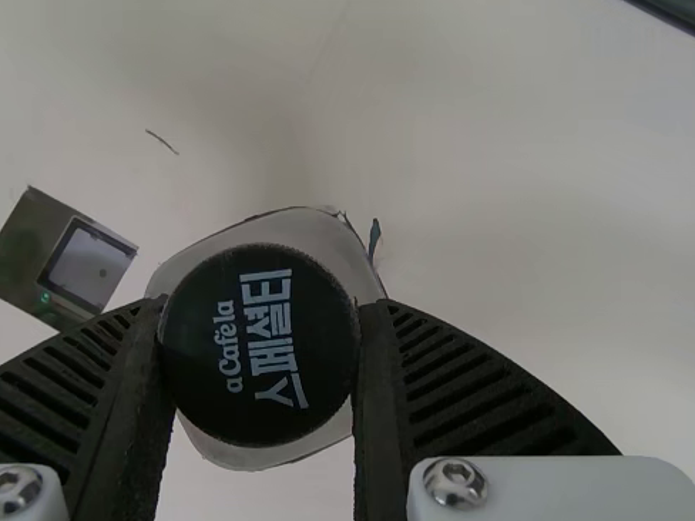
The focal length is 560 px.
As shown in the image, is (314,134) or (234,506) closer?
(234,506)

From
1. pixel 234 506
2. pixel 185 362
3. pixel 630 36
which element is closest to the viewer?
pixel 185 362

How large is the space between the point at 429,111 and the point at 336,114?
5.0cm

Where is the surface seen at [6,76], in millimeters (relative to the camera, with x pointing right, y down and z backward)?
(-186, -101, -293)

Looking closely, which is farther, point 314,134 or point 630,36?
point 630,36

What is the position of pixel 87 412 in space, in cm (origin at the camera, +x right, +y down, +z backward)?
(-3.9, 2.3, -8.1)

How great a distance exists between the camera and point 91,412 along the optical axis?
0.265 ft

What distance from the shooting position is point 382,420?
3.23 inches

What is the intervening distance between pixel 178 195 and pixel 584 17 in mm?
245

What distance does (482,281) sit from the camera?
11.83 inches

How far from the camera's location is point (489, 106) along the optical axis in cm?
31.3

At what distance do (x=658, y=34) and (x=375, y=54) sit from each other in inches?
6.26

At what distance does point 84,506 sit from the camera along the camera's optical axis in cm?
6.5

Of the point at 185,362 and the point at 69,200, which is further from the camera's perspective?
the point at 69,200

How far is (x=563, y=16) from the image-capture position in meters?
0.32

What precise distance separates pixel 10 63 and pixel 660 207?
1.187ft

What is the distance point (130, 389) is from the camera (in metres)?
0.09

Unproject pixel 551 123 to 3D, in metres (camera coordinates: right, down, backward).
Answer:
(0.111, -0.075, -0.315)

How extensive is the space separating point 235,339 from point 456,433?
4.3 cm

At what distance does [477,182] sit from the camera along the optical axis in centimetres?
30.7

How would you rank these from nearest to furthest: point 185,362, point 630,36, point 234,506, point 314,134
point 185,362 < point 234,506 < point 314,134 < point 630,36

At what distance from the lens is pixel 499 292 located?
30.0cm

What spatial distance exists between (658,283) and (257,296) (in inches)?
10.84
